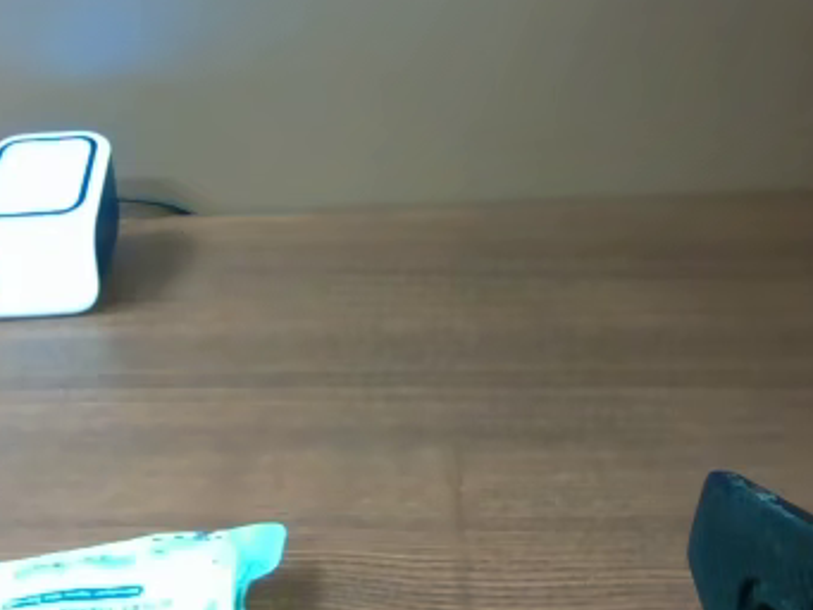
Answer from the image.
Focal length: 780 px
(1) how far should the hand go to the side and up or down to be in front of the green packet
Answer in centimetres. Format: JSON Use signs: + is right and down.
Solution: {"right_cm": -6.3, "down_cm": 15.6}
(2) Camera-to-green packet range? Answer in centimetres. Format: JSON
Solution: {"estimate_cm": 26.5}
